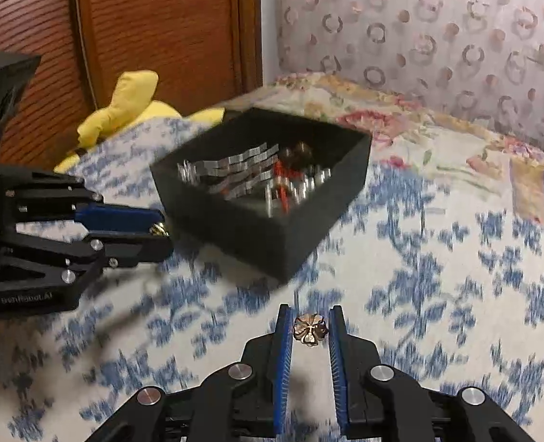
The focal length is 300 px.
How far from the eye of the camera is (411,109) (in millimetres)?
1129

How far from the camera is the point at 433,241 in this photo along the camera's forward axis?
20.7 centimetres

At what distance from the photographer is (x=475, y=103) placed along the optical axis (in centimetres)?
149.2

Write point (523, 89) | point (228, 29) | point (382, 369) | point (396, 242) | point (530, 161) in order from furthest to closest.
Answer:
point (523, 89), point (228, 29), point (530, 161), point (396, 242), point (382, 369)

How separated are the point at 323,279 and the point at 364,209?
81mm

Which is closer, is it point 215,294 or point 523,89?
point 215,294

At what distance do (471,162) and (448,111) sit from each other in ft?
3.654

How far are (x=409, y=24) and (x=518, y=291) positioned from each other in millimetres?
1961

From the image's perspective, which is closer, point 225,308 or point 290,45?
point 225,308

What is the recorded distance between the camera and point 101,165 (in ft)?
1.159

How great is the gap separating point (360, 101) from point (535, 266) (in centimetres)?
118.2

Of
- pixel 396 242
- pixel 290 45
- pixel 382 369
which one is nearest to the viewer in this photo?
pixel 382 369

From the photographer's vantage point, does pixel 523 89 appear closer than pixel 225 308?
No

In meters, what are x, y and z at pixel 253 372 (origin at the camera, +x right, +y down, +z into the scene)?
(-0.006, 0.042, 0.076)

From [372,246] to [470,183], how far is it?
739mm

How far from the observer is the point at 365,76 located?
184.4 centimetres

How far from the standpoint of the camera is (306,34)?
187.6 cm

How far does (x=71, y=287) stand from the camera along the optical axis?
0.107 m

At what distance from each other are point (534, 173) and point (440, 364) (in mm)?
1087

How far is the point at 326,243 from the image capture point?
0.709ft

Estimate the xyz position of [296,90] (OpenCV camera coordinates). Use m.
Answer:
(0.095, -0.577, 1.219)

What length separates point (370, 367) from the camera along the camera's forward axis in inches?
3.04

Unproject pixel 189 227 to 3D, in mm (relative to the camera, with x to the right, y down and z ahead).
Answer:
(-65, 4, 230)
